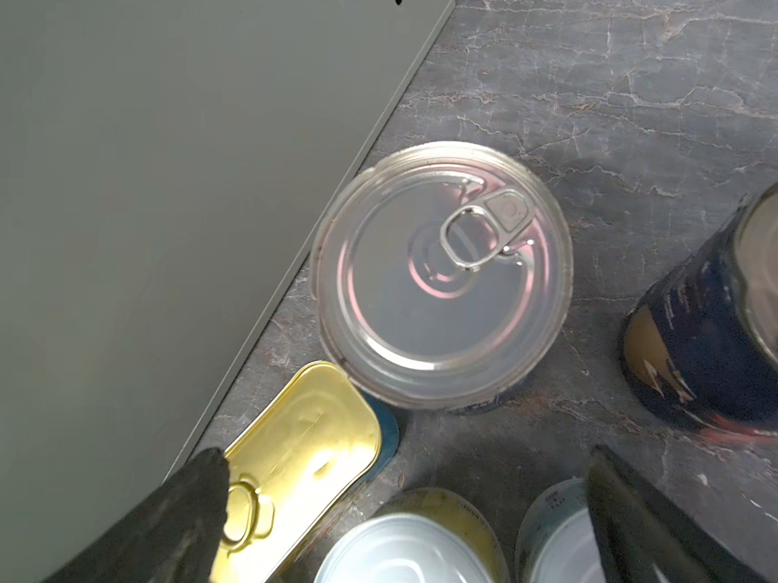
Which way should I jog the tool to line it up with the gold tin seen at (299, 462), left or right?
Looks like left.

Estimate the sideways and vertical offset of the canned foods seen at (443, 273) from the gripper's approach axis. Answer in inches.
The gripper should go 0.5 inches right and 1.2 inches up.

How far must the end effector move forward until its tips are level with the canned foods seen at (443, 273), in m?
I'd say 0.046 metres.

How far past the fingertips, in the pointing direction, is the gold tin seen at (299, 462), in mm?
51 millimetres in the pointing direction.

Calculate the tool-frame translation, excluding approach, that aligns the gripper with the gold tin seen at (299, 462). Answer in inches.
The in-plane displacement from the gripper axis to the gold tin seen at (299, 462) amounts to 1.8 inches left and 2.5 inches down.

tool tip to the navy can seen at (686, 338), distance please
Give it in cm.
It's 10.9 centimetres.

